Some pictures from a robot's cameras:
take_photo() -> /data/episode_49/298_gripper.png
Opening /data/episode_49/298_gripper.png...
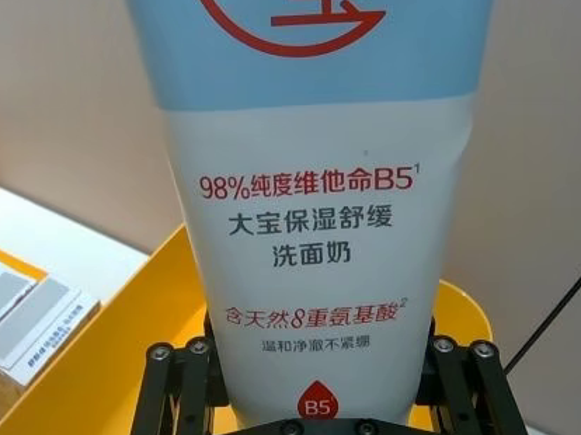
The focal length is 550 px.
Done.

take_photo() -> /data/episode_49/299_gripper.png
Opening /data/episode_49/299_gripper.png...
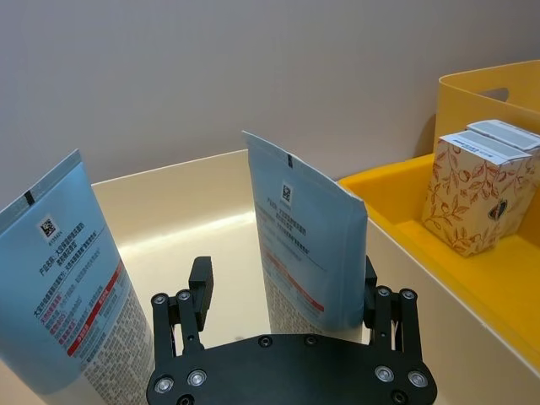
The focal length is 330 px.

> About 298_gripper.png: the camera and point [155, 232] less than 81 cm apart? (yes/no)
Yes
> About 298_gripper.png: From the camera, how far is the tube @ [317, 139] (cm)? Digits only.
9.8
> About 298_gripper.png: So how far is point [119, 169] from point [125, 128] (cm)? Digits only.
4.1
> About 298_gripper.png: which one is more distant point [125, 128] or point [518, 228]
point [125, 128]
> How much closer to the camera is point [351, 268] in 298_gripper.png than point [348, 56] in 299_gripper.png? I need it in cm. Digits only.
25.6
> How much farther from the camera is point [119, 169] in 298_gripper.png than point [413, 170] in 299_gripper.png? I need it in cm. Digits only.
10.7
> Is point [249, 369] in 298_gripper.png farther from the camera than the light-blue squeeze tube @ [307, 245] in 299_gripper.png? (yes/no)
No
